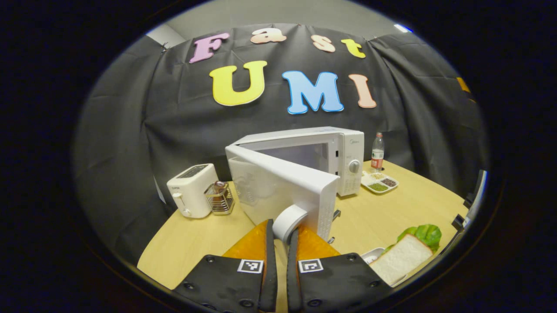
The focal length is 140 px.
### The surface at (268, 121) to the microwave oven seen at (343, 152), how far? In centimetres, please. Leave out the unit.
49

### The door handle seen at (289, 219) to the surface at (297, 88), how far? In centimetres, please. Leave out the unit.
83

### The surface at (375, 145) to the surface at (358, 133), how far? In centimetres, please. Leave out the unit.
32

### The surface at (176, 227) to the surface at (222, 145), how far? In centimetres, please. Leave out the unit.
55

### Tell me how far into the scene the surface at (176, 227) sits, measured from the camera. In centimetres, please. Leave out the unit.
36

### The microwave oven seen at (343, 152) or the surface at (268, 121): which one is nearer the camera?
microwave oven seen at (343, 152)

